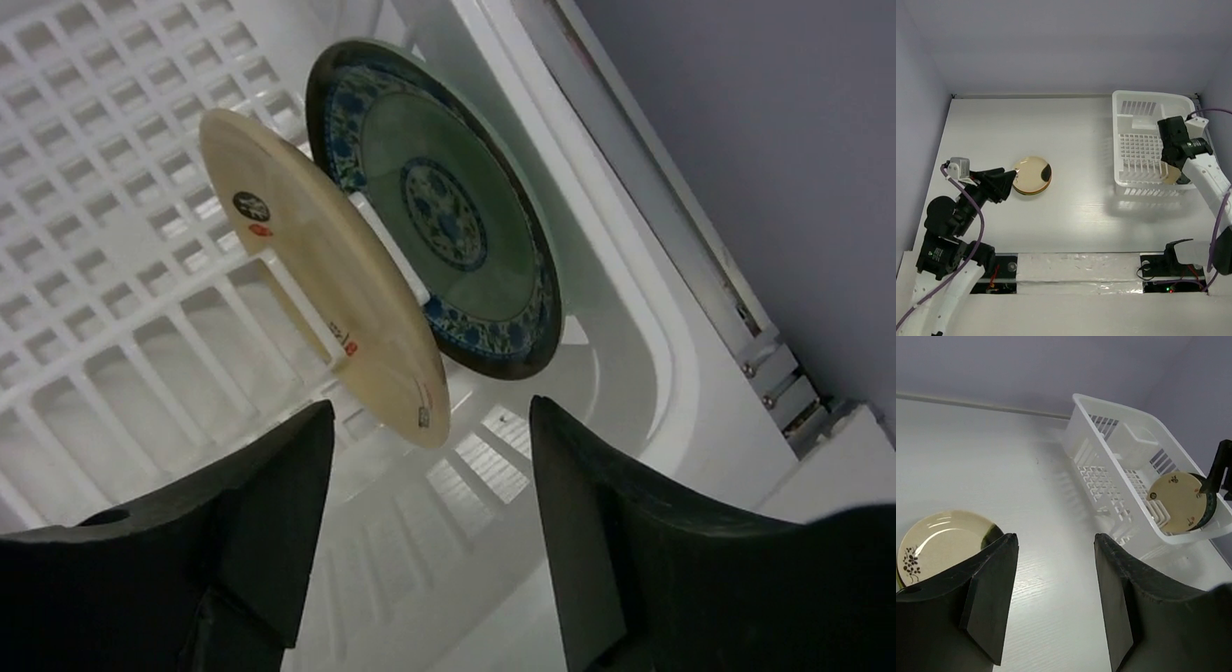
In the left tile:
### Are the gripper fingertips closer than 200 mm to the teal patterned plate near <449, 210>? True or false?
True

